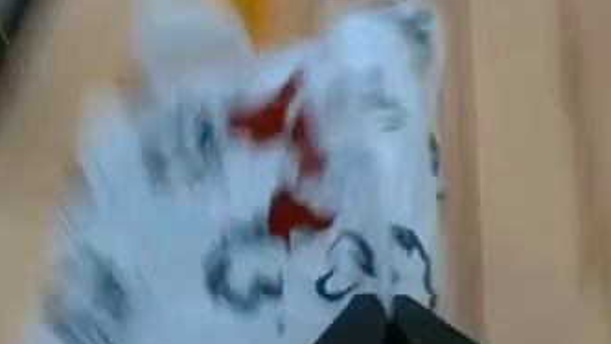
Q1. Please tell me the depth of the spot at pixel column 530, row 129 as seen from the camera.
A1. 231 mm.

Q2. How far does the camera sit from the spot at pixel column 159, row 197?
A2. 166 mm.

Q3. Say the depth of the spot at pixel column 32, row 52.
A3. 248 mm.

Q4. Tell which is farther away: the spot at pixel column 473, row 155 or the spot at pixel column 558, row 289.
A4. The spot at pixel column 473, row 155.

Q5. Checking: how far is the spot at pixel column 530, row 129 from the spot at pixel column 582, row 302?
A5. 72 mm.

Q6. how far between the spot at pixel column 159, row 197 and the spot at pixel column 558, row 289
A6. 131 mm.

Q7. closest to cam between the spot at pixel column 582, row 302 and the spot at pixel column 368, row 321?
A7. The spot at pixel column 368, row 321.

